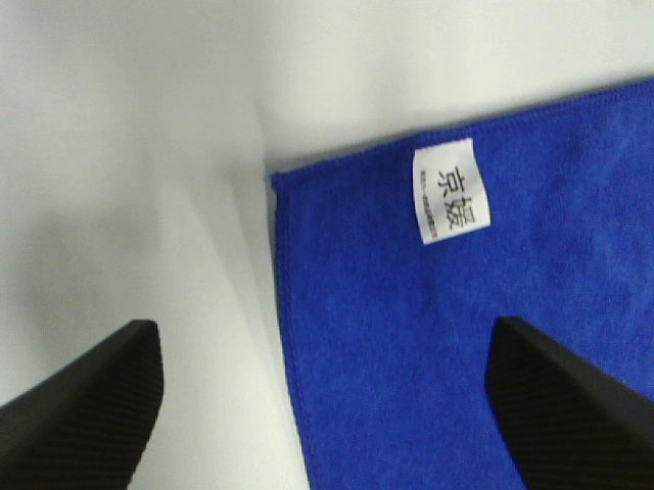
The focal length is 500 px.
Input: aim check on the large royal-blue plush microfibre towel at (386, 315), tolerance 22 mm
Return JSON.
Output: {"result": false}
Input: What forward distance along the gripper's pointing direction separates the fingertips from the large royal-blue plush microfibre towel? Answer in millimetres. Return JSON.
Output: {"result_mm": 65}
